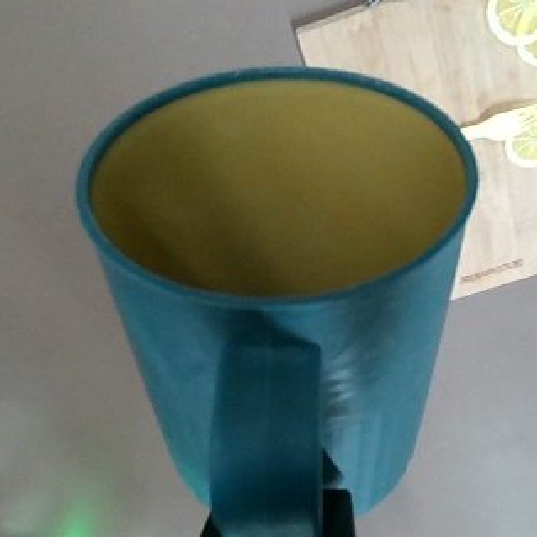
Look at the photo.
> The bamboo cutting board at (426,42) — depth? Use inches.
21.7 in
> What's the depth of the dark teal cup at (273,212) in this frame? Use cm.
17.6 cm
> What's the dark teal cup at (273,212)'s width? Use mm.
67 mm
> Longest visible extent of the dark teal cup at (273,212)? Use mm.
106 mm
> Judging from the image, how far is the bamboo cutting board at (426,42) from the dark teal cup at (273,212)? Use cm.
43.4 cm
